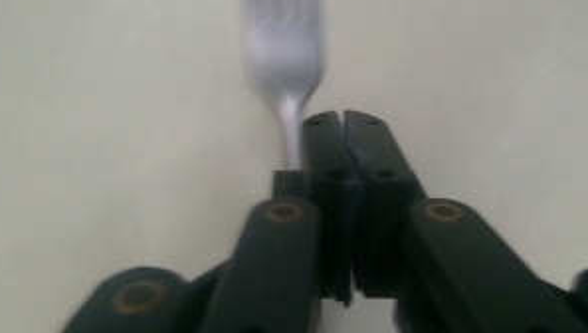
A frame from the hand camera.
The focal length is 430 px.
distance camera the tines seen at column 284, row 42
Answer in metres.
The camera is 0.134 m from the tines seen at column 284, row 42.
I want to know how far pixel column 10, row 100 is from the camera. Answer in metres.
It's about 0.121 m away.
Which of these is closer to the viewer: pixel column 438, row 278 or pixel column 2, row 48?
Pixel column 438, row 278 is nearer.
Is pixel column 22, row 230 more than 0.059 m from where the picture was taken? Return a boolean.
true
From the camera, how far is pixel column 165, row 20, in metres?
Roughly 0.128 m.
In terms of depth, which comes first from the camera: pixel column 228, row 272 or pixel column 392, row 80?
Pixel column 228, row 272 is closest.
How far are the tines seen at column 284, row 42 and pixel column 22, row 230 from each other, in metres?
Straight line: 0.092 m.
